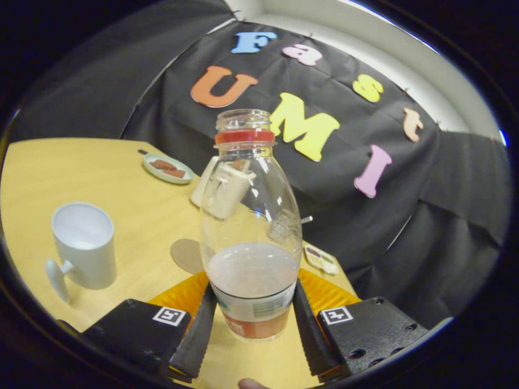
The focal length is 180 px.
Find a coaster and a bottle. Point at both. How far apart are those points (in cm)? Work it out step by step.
Coaster: at (186, 246), depth ≈ 31.2 cm
Bottle: at (249, 209), depth ≈ 8.7 cm
Offset across the image ≈ 15.7 cm
Depth offset = 31.2 - 8.7 = 22.5 cm
Distance = sqrt(offset across the image^2 + depth offset^2) = sqrt(15.7^2 + 22.5^2) = 27.4 cm
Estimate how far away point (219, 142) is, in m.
0.092
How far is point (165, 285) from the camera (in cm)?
20.5
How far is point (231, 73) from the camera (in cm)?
70.7
